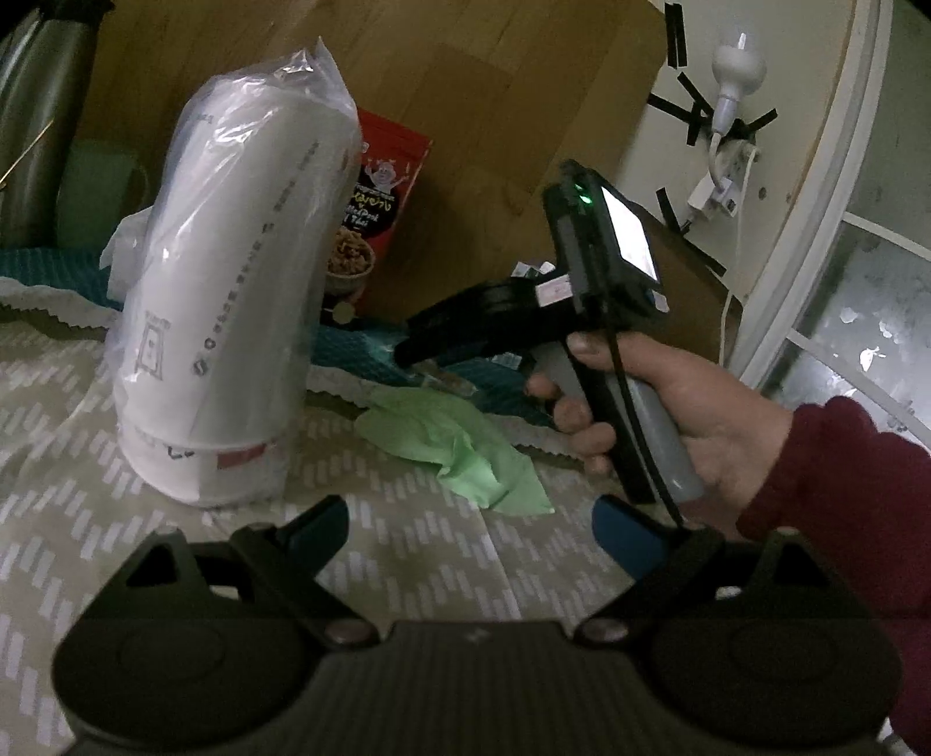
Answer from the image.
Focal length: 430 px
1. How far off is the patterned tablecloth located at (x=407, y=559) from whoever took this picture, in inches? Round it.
7
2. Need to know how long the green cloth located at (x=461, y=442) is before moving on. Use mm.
132
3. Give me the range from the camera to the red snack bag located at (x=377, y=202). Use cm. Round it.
32
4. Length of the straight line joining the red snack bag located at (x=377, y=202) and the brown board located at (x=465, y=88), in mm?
186
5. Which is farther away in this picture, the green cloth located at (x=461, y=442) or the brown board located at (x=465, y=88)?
brown board
